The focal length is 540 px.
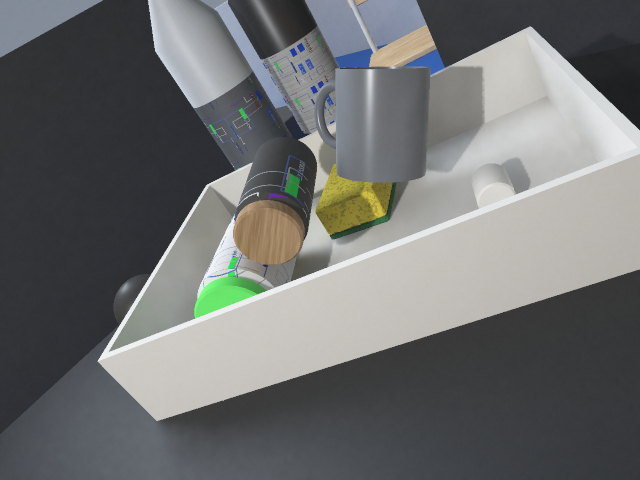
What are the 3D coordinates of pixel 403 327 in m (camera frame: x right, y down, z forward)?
(0.057, 0.059, 0.365)

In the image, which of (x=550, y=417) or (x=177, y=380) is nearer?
(x=550, y=417)

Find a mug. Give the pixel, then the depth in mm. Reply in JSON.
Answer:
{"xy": [378, 122], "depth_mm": 449}

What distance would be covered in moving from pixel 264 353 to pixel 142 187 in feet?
2.318

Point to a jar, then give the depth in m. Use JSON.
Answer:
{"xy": [276, 202], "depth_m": 0.417}

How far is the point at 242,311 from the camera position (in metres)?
0.373

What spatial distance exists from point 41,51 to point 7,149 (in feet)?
0.570

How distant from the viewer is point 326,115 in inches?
28.40

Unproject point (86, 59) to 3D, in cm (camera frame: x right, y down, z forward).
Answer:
(-40.7, -31.4, 93.8)

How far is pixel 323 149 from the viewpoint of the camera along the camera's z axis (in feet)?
2.026

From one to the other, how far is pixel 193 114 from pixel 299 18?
45.6 cm

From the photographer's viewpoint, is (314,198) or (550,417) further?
(314,198)

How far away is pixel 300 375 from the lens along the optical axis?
1.317ft

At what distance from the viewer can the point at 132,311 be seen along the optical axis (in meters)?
0.462

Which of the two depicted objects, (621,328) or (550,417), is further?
(621,328)

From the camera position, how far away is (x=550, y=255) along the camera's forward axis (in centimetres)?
32.3

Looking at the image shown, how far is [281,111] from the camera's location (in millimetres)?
2533

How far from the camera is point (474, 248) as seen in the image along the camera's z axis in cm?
32.6

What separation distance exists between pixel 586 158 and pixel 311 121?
385 mm
